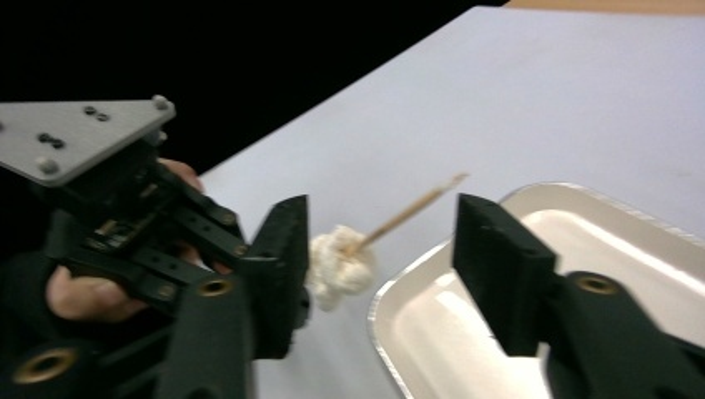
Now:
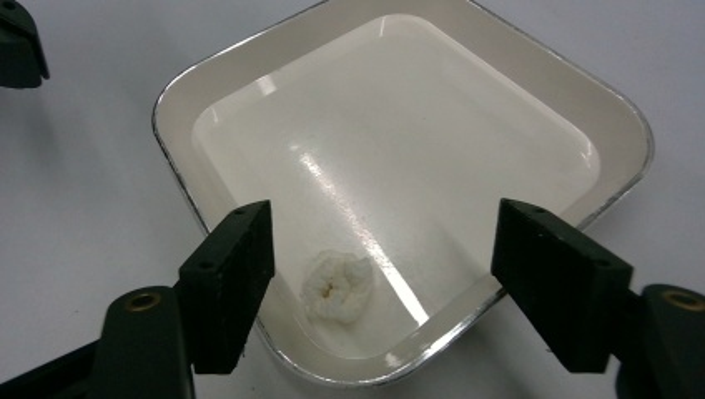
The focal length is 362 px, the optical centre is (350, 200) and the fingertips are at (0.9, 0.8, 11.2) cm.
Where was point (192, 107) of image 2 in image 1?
[392, 310]
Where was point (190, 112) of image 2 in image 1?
[391, 314]
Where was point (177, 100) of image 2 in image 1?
[383, 307]
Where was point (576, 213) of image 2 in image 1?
out of view
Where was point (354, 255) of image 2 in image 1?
out of view
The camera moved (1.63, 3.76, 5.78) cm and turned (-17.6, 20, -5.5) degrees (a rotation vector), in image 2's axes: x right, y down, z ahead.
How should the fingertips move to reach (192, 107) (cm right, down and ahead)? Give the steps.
Same point in image 1: (392, 310)
Lens distortion: small
Corrected for the turn = (392, 310) rotated by (17.6, -20, 5.5) degrees = (259, 193)
Shift in y = 193 - 107 = 86 px
Pixels from centre = 193 - 200 = -7 px
Depth = (focal length * move down - pixels from centre * move ahead) / shift = (362 * 3.76 - (-7) * 5.78) / 86 = (1361.12 - (-40.46)) / 86 = 1401.58 / 86 = 16.3 cm
Right of the camera = (x - centre x) * depth / focal length = (192 - 350) * 16.3 / 362 = -7.1 cm
Down from the camera = (y - centre y) * depth / focal length = (107 - 200) * 16.3 / 362 = -4.2 cm
Offset = (right, down, depth) - fingertips = (-7.1, -4.2, 16.3) - (0.9, 0.8, 11.2) = (-8.0, -5.0, 5.1) cm
Between the fingers? no
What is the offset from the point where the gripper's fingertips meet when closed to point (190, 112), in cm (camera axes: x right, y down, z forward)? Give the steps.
Same point in image 1: (391, 314)
Lens distortion: small
Corrected for the turn = (391, 314) rotated by (17.6, -20, 5.5) degrees = (257, 197)
Shift in y = 197 - 112 = 85 px
Pixels from centre = 197 - 200 = -3 px
Depth = (focal length * move down - pixels from centre * move ahead) / shift = (362 * 3.76 - (-3) * 5.78) / 85 = (1361.12 - (-17.34)) / 85 = 1378.46 / 85 = 16.2 cm
Right of the camera = (x - centre x) * depth / focal length = (190 - 350) * 16.2 / 362 = -7.2 cm
Down from the camera = (y - centre y) * depth / focal length = (112 - 200) * 16.2 / 362 = -3.9 cm
Offset = (right, down, depth) - fingertips = (-7.2, -3.9, 16.2) - (0.9, 0.8, 11.2) = (-8.1, -4.7, 5.0) cm
Between the fingers? no
